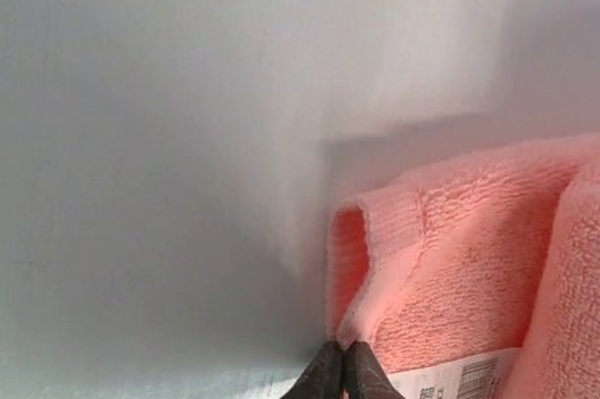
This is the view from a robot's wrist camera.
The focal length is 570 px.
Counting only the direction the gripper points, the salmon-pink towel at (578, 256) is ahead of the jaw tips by 0.8 inches.
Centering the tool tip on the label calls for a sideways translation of 1.3 inches to the right.
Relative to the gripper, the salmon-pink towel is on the right.
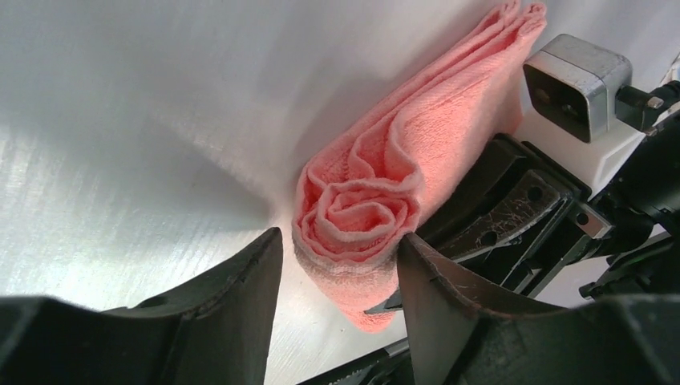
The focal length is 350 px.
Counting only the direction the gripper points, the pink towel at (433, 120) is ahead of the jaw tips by 1.6 inches.
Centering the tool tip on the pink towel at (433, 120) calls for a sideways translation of 1.7 inches to the right.
